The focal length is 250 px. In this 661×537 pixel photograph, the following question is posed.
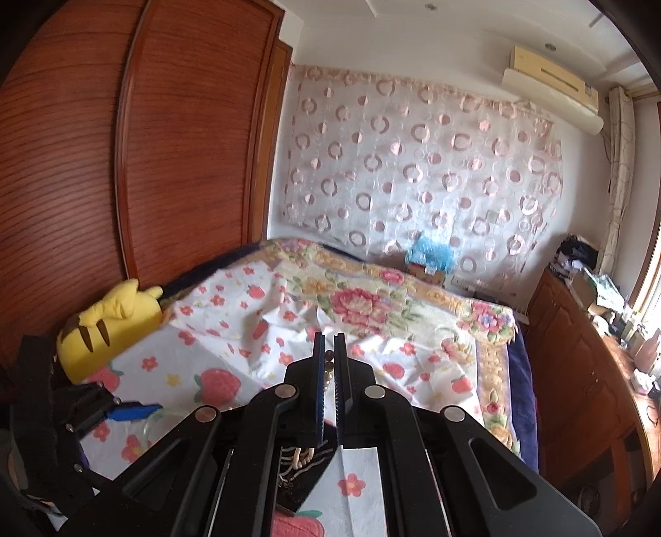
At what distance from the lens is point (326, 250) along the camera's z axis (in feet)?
4.82

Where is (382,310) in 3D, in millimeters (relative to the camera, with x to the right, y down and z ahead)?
(237, 141, 1109)

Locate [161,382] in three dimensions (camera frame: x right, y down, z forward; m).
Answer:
(-0.283, 0.175, 0.336)

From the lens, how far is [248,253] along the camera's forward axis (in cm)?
125.3

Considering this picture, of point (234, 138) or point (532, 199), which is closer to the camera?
point (234, 138)

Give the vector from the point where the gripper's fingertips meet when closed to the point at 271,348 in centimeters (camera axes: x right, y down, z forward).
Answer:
(-17.7, 17.7, 61.6)

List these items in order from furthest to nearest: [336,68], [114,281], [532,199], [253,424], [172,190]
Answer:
[336,68], [532,199], [172,190], [114,281], [253,424]

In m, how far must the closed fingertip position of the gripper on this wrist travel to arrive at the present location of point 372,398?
0.06

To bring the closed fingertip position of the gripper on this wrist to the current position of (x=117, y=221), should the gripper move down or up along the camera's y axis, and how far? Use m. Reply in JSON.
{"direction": "up", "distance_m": 0.236}

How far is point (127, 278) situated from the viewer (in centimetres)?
74.3

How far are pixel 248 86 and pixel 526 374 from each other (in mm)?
1806

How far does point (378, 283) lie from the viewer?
1286mm

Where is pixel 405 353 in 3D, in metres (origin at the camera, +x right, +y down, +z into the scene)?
(0.280, 0.274, 0.876)

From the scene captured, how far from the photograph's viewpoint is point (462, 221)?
5.678ft

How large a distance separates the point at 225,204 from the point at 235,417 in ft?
4.04

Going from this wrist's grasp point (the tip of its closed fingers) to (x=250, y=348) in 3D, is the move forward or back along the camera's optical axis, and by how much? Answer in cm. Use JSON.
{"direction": "forward", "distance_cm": 62.3}

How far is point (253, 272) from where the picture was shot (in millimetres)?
1107

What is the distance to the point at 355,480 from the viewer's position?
0.856 ft

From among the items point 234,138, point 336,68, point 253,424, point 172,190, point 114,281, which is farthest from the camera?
point 336,68

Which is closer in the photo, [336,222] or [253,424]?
[253,424]

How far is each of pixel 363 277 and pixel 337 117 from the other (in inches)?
53.50

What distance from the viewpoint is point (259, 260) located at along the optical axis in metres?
1.20

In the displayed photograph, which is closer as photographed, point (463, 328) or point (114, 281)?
point (114, 281)

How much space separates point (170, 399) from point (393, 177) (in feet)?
6.31

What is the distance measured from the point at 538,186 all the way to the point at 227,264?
2.11 metres

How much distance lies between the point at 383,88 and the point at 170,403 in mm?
2156

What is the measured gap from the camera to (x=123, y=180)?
58.9 cm
